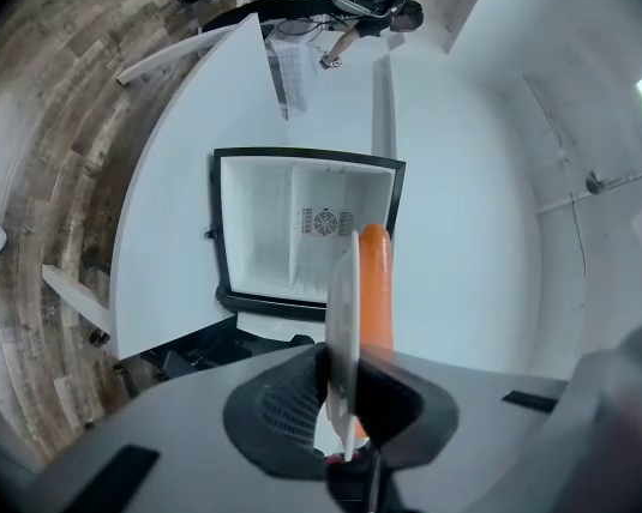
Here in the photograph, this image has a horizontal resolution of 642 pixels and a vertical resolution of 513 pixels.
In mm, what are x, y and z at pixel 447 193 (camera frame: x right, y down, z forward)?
(929, -468, 1119)

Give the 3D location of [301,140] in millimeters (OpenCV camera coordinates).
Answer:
(-150, -850, 1188)

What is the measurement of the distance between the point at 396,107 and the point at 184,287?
1834 mm

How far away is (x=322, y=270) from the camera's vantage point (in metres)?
0.669

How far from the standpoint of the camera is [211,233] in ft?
1.471

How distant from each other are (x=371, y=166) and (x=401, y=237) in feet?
2.777

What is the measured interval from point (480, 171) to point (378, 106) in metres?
1.037

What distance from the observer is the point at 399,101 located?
1186 mm

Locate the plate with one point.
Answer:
[342, 317]

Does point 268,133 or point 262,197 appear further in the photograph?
point 268,133

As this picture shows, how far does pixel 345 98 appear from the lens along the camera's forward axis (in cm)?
118.0

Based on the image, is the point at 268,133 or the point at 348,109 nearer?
the point at 268,133

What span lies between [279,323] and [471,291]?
1322 mm

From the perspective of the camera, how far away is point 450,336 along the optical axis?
1.044m

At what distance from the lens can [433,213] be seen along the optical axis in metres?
1.113

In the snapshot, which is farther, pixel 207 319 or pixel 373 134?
pixel 373 134

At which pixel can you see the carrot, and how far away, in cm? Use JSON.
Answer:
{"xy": [376, 295], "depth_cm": 11.2}

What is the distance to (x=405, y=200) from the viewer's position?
112.7 centimetres

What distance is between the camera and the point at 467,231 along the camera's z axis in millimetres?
1090
